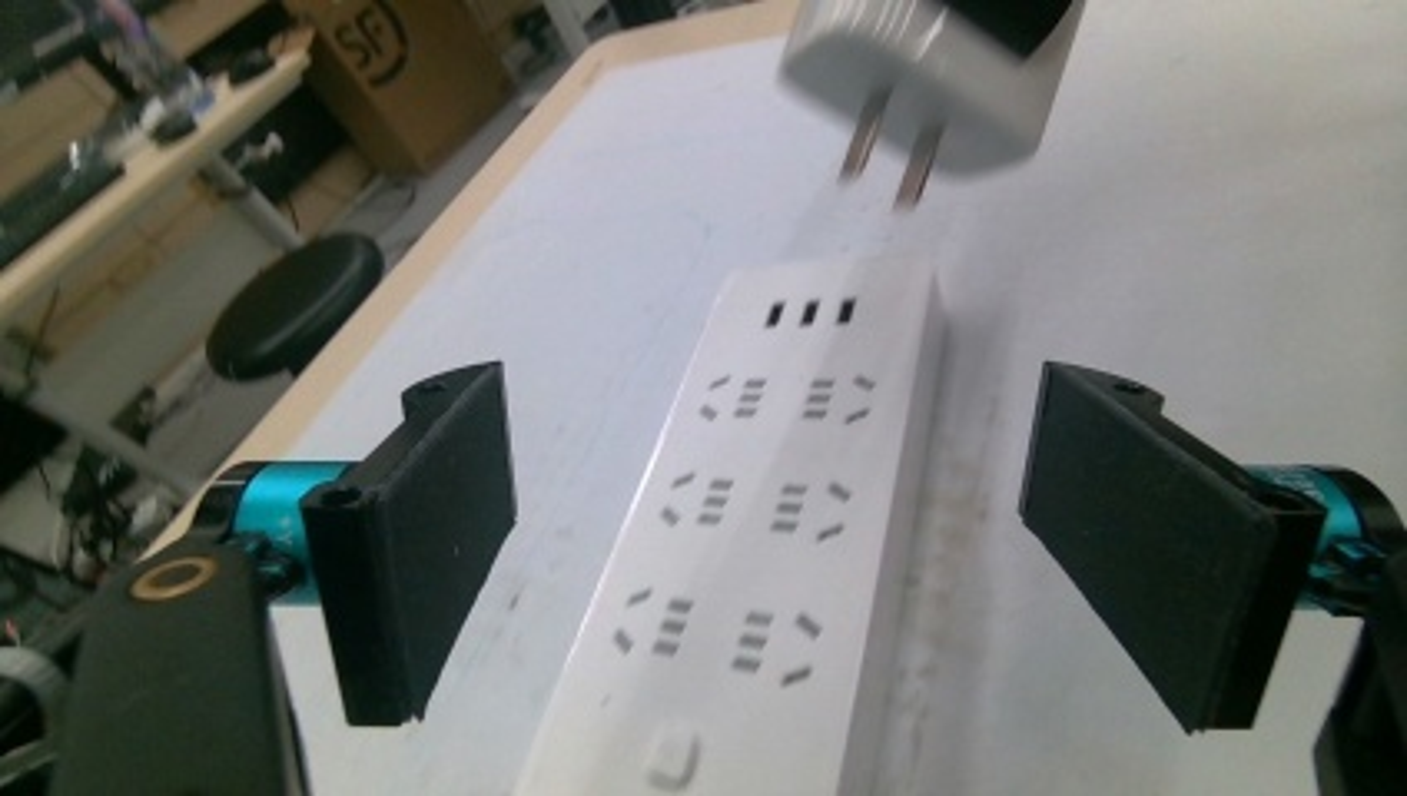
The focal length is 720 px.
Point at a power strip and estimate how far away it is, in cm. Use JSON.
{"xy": [721, 694], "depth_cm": 18.9}
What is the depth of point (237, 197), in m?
1.66
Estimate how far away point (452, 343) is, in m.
0.41
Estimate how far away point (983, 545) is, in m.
0.22
